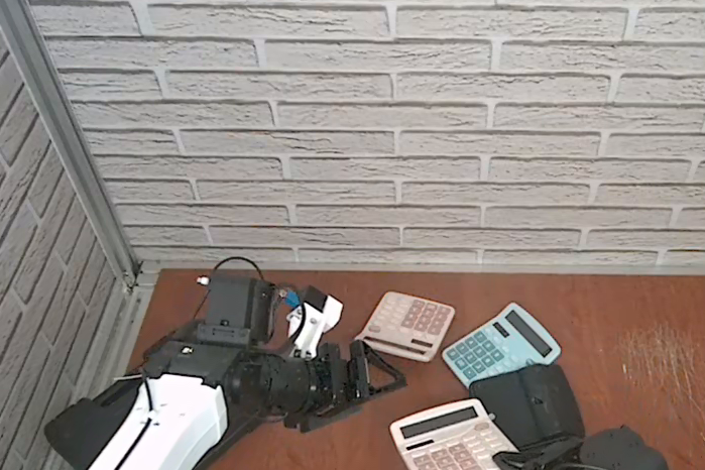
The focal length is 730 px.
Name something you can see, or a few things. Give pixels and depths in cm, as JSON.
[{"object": "teal calculator keys up", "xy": [512, 340], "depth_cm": 110.4}, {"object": "black calculator face down", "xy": [542, 403], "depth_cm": 101.4}]
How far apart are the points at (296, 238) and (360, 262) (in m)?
0.116
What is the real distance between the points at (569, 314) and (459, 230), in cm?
22.8
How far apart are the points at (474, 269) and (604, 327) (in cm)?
24.1
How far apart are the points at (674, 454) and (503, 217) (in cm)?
45.7
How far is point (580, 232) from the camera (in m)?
1.216
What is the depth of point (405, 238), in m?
1.226
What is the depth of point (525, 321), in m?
1.113
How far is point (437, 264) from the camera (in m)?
1.267
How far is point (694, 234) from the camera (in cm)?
122.0
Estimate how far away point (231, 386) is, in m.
0.623
